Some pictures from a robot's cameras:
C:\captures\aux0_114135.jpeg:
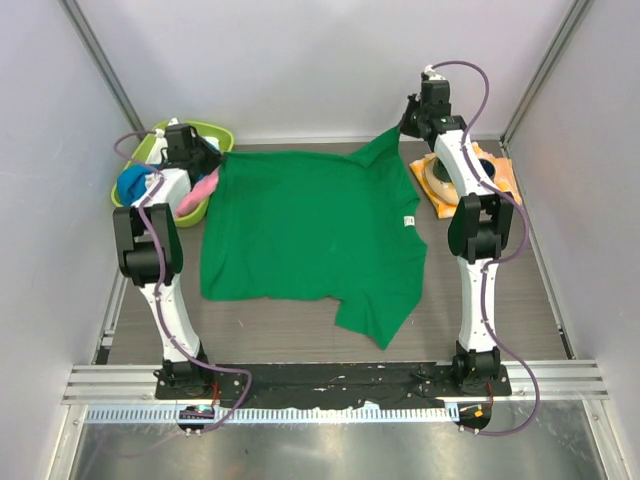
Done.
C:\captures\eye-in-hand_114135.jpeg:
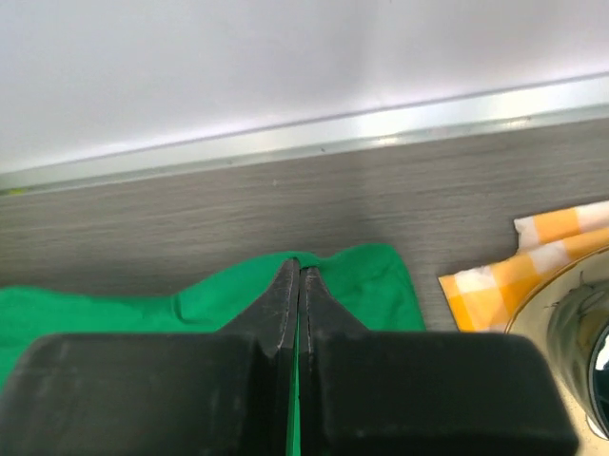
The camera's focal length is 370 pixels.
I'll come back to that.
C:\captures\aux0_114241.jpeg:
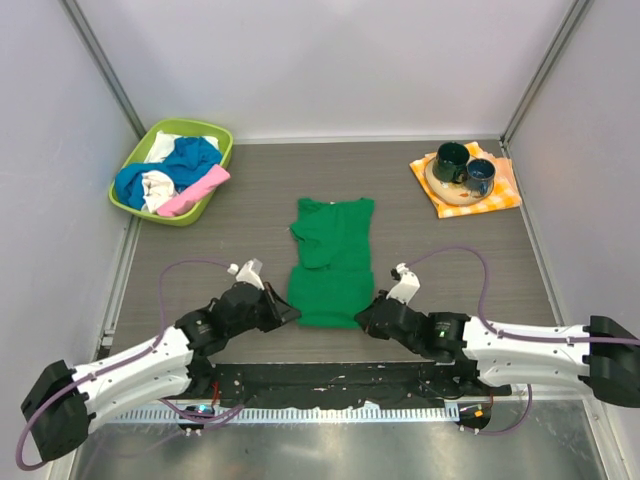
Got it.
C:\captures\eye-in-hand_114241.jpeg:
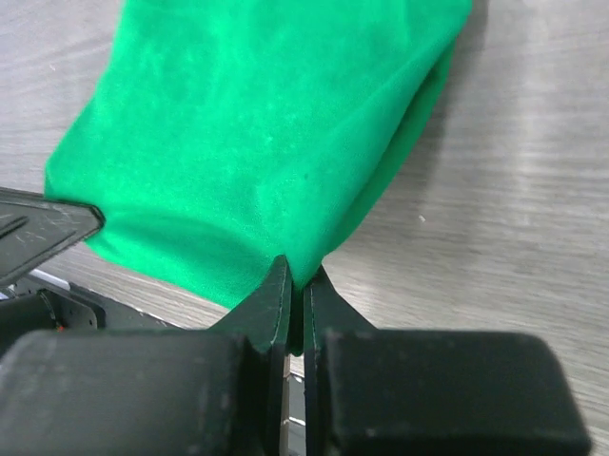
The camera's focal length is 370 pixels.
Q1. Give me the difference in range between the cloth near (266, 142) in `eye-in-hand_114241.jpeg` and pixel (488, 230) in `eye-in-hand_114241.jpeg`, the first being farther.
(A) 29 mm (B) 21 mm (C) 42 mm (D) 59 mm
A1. (C) 42 mm

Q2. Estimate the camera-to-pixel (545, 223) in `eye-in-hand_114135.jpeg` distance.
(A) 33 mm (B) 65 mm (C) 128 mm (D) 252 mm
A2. (D) 252 mm

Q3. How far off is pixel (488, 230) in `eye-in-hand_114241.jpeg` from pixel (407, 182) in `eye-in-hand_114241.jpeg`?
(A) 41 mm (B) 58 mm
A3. (A) 41 mm

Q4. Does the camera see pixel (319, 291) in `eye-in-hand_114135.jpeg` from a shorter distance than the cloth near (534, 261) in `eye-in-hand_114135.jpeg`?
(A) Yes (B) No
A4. (A) Yes

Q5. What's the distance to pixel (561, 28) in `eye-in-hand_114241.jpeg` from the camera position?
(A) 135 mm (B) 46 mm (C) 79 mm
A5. (A) 135 mm

